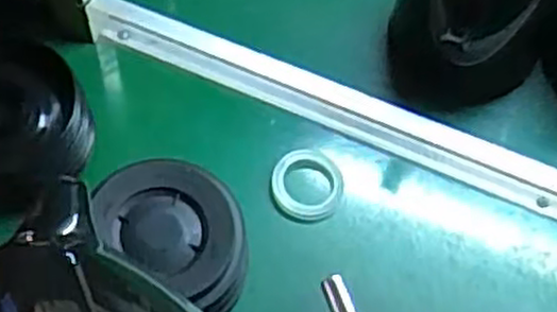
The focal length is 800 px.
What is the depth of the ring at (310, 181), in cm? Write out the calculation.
Endpoints: (269, 186), (343, 186)
True span ≈ 6.0 cm
Span in the image = 343 - 269 = 74 px
Distance from the camera = focal length × true span / span in the image = 800 × 6.0 / 74 = 64.9 cm
